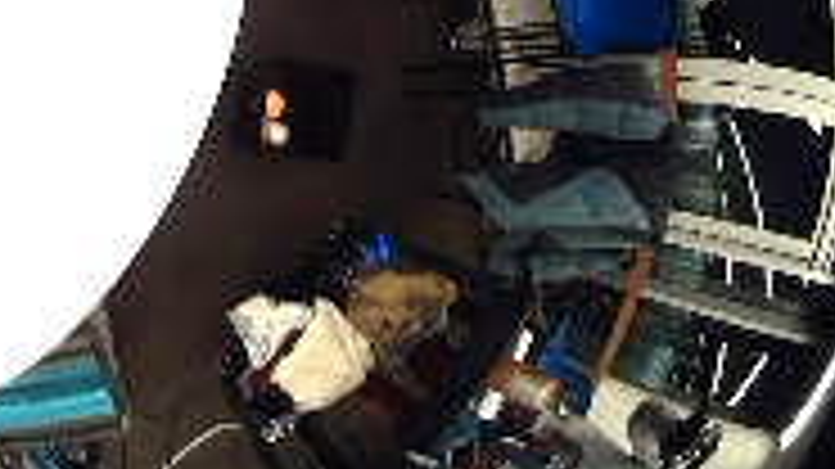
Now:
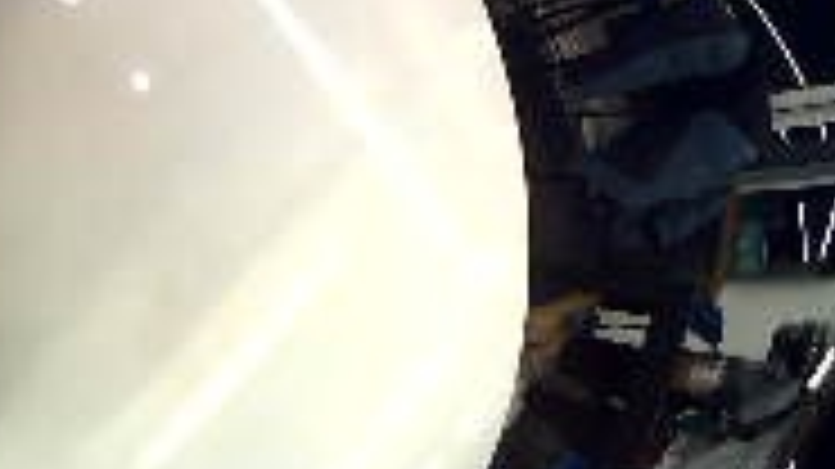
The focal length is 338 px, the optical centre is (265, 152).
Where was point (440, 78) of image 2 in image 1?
out of view
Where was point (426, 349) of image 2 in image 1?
[163, 4]
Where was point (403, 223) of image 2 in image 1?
out of view
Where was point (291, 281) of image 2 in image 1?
out of view
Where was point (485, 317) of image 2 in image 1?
[196, 16]
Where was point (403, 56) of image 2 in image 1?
out of view
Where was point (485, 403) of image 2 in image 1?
[192, 67]
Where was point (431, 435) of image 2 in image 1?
[156, 52]
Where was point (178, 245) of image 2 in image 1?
out of view
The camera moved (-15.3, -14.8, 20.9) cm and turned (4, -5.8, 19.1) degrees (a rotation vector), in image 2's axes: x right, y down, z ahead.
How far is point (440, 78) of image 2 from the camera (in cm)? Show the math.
Match in image 1: out of view, so can't triangulate
Depth ~ 10.4 cm
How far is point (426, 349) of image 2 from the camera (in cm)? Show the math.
Match in image 1: (163, 4)
Lens distortion: too large to triangulate
Depth ~ 9.7 cm
